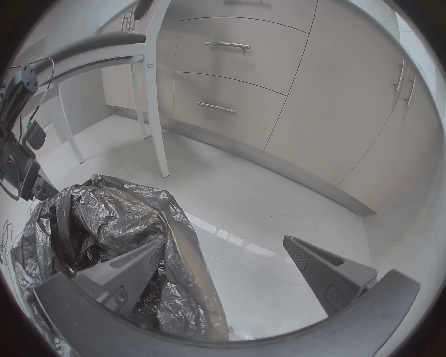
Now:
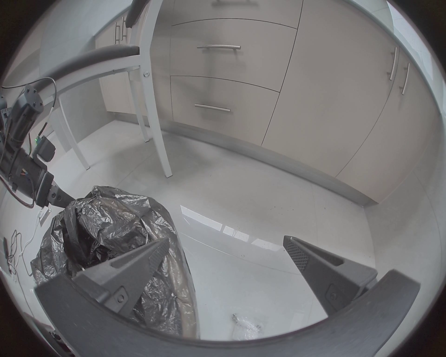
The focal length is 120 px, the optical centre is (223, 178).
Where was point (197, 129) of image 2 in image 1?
[198, 129]
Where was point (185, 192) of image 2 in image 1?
[182, 193]
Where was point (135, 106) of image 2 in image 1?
[136, 100]
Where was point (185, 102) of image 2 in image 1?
[188, 100]
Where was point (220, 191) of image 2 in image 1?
[219, 194]
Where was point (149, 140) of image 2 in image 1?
[148, 137]
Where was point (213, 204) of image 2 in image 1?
[211, 208]
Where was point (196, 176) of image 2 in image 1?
[194, 177]
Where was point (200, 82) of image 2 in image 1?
[205, 80]
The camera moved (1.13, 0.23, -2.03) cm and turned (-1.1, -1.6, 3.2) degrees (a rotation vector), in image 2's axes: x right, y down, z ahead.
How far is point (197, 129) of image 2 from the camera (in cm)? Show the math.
In image 1: (198, 129)
Lens distortion: small
Without the rotation = (198, 129) rotated by (1.1, 1.6, -3.2) degrees = (199, 128)
Parallax in x = 199 - 197 = 2 px, too small to triangulate
Estimated depth ≈ 62.6 cm
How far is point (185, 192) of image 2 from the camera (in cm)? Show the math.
In image 1: (182, 193)
Lens distortion: small
Without the rotation = (182, 193) rotated by (1.1, 1.6, -3.2) degrees = (187, 193)
Parallax in x = 187 - 185 = 2 px, too small to triangulate
Estimated depth ≈ 42.1 cm
